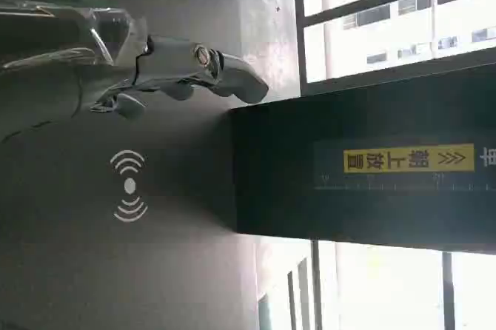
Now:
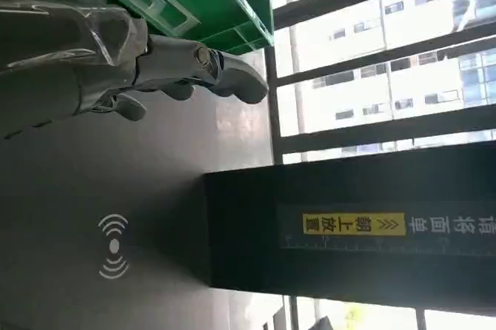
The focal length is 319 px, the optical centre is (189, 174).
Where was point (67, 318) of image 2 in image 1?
[80, 262]
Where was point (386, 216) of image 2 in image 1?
[450, 148]
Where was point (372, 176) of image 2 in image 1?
[434, 101]
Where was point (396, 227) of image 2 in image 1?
[462, 161]
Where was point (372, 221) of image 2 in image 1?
[431, 155]
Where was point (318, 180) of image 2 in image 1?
[365, 109]
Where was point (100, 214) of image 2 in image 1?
[113, 150]
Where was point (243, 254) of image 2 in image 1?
[272, 198]
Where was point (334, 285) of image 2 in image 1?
[378, 229]
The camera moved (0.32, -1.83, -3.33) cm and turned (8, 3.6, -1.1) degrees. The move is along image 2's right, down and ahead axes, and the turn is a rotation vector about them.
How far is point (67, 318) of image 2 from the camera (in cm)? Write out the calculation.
Same point in image 1: (80, 262)
Lens distortion: small
With the camera's turn undone = (80, 262) rotated by (-8, -3.6, 1.1) degrees = (49, 313)
Parallax in x = 49 − 67 = -18 px
Pixels from centre = 49 − 189 = -140 px
Depth = (focal length × move right − pixels from centre × move ahead) / parallax = (319 × 0.32 − (-140) × (-3.33)) / (-18) = (102.08 − 466.2) / (-18) = -364.12 / (-18) = 20.2 cm
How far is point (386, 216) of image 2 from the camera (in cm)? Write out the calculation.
Same point in image 1: (450, 148)
Lens distortion: small
With the camera's turn undone = (450, 148) rotated by (-8, -3.6, 1.1) degrees = (418, 197)
Parallax in x = 418 − 386 = 32 px
Pixels from centre = 418 − 189 = 229 px
Depth = (focal length × move right − pixels from centre × move ahead) / parallax = (319 × 0.32 − 229 × (-3.33)) / 32 = (102.08 − (-762.57)) / 32 = 864.65 / 32 = 27.0 cm
